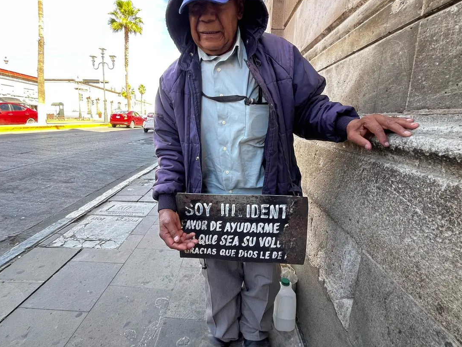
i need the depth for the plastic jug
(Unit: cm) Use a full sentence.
The camera sees the plastic jug at a depth of 145.0 cm.
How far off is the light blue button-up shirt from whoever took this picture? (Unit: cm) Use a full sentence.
The distance from the camera to the light blue button-up shirt is 113.0 cm.
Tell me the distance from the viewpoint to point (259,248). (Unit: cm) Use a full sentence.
Along the camera's viewing axis, point (259,248) is 112.1 cm out.
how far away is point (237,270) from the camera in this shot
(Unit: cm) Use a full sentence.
From the viewpoint of this photo, point (237,270) is 129.4 cm away.
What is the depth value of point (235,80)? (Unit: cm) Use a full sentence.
Point (235,80) sits 113.9 cm from the camera.
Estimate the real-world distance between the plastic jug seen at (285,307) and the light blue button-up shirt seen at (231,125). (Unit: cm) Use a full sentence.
distance from the plastic jug seen at (285,307) to the light blue button-up shirt seen at (231,125) is roughly 92.9 cm
